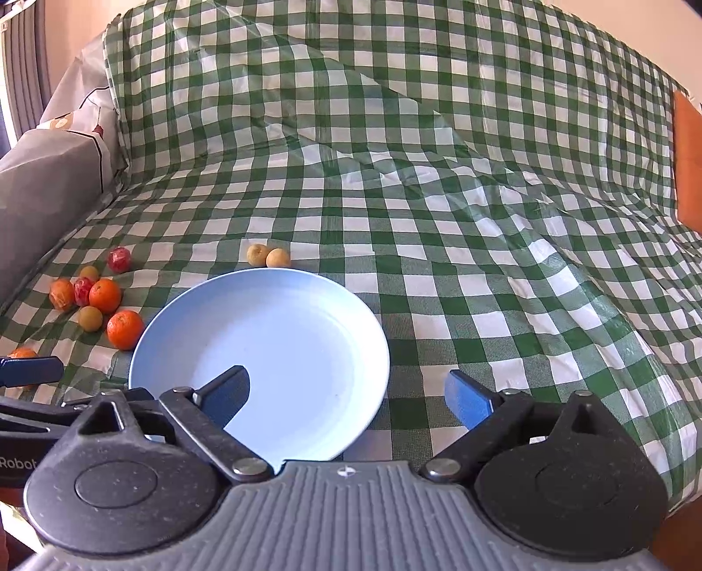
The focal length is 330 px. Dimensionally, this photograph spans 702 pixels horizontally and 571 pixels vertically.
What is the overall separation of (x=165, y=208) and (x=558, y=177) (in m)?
0.723

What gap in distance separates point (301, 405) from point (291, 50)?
578 millimetres

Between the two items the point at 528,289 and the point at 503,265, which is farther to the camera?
the point at 503,265

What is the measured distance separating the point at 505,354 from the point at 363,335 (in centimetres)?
13.0

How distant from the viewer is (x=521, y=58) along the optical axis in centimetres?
46.8

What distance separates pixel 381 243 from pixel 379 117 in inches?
11.40

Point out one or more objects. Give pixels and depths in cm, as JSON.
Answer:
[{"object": "plate", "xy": [263, 343], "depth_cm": 27.1}]

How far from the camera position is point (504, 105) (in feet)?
1.696

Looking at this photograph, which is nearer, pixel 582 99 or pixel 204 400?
pixel 204 400

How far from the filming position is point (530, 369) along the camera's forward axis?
252 millimetres

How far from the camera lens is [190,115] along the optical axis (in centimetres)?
50.4

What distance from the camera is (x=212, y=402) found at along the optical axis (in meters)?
0.100

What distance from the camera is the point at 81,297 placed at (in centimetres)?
27.7

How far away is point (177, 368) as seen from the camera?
0.240 m

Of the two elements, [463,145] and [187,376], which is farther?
[463,145]

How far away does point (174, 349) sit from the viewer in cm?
25.0

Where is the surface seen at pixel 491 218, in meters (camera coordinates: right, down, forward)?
(0.206, -0.108, 0.429)

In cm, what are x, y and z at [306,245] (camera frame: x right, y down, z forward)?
(-4.7, -5.7, 38.0)
